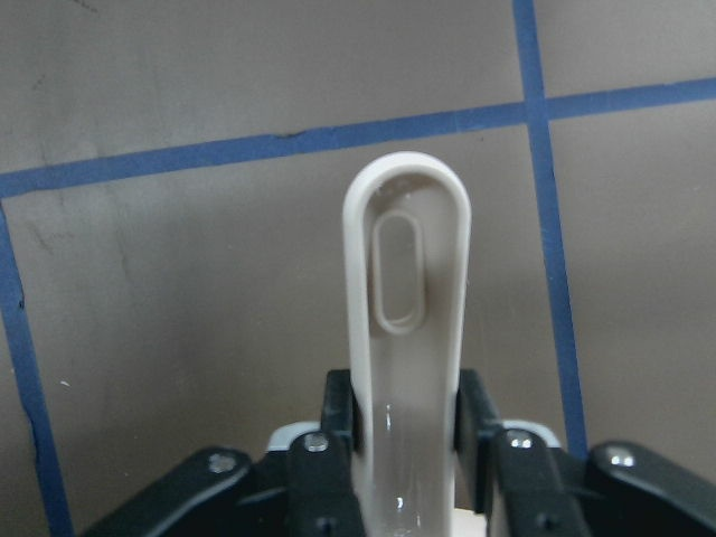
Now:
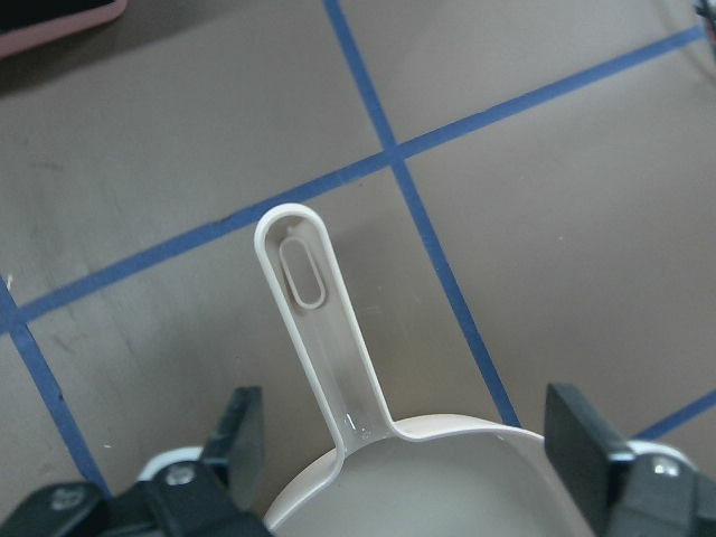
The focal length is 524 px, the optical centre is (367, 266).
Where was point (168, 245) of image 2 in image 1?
[209, 148]
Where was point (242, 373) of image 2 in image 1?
[259, 340]
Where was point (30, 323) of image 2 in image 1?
[6, 200]
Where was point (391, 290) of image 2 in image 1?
[480, 288]
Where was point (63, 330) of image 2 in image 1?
[46, 221]
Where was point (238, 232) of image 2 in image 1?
[305, 157]
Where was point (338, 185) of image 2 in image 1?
[452, 130]
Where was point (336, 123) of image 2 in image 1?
[472, 46]
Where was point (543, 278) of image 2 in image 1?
[681, 328]
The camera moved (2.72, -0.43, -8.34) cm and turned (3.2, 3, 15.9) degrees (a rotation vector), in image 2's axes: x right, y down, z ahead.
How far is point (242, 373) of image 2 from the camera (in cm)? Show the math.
Same point in image 1: (259, 340)
Lens distortion: small
Without the rotation = (259, 340) rotated by (-3.2, -3, -15.9) degrees = (258, 402)
Disparity in y = 402 - 373 = 29 px
Pixels from centre = 402 - 266 = 136 px
Depth = (focal length × move down - pixels from centre × move ahead) / disparity = (524 × (-0.43) - 136 × (-8.34)) / 29 = (-225.32 - (-1134.24)) / 29 = 908.92 / 29 = 31.3 cm
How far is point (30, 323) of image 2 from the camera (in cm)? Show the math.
Same point in image 1: (6, 200)
Lens distortion: small
Without the rotation = (6, 200) rotated by (-3.2, -3, -15.9) degrees = (-36, 336)
Disparity in x = -36 - 30 = -66 px
Pixels from centre = -36 - 367 = -403 px
Depth = (focal length × move right - pixels from centre × move ahead) / disparity = (524 × 2.72 - (-403) × (-8.34)) / (-66) = (1425.28 - 3361.02) / (-66) = -1935.74 / (-66) = 29.3 cm
